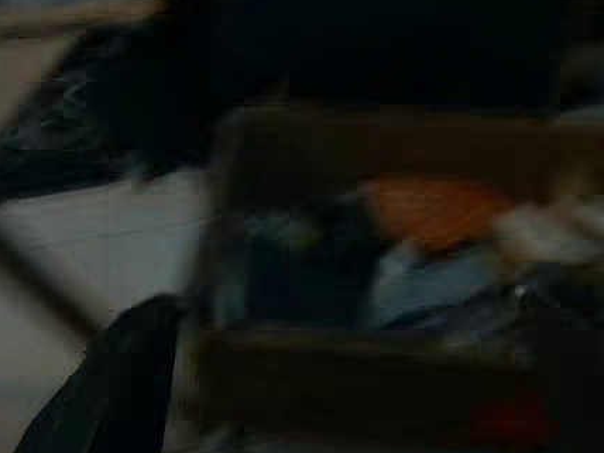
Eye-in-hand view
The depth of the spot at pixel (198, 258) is 0.465 meters.
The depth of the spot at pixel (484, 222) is 0.573 meters.
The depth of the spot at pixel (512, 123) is 0.627 meters.
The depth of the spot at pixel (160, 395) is 0.094 meters.
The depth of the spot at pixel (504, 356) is 0.390 meters.
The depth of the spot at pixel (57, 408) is 0.074 meters.
